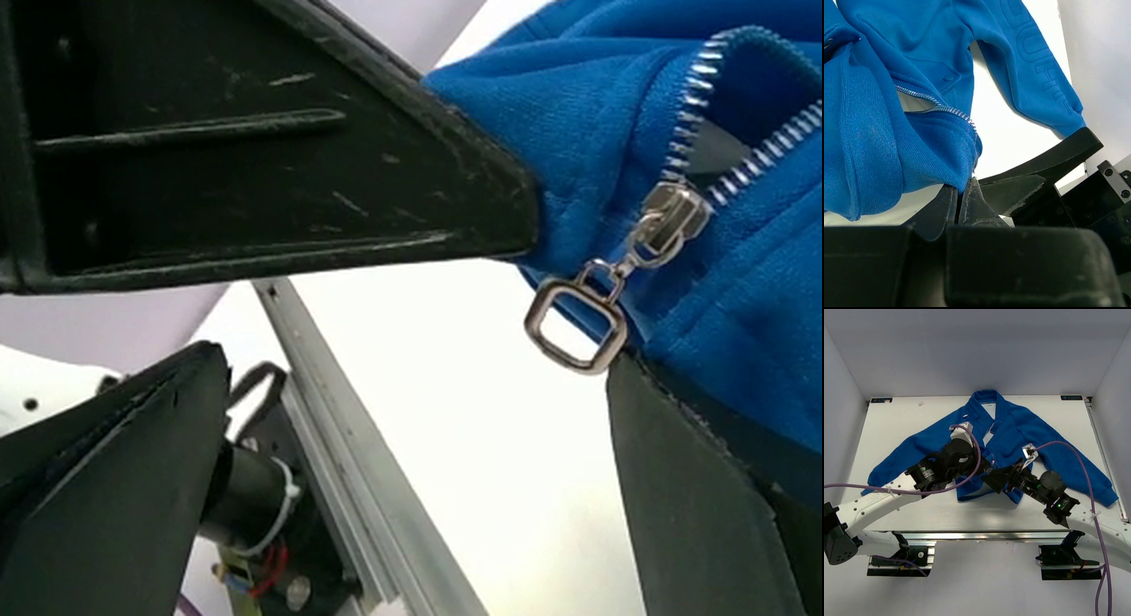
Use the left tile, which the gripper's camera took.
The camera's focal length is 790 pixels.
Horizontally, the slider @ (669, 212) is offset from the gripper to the right.
